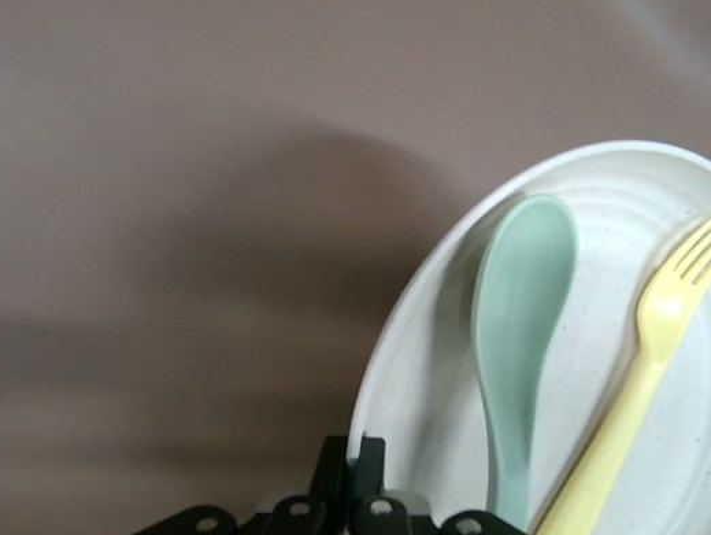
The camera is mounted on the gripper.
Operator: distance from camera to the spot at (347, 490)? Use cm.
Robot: around 13.5 cm
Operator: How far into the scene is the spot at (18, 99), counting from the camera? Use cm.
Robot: around 21.2 cm
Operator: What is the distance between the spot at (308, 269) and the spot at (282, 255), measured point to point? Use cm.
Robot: around 1.4 cm
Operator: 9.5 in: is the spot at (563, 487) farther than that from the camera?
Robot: no
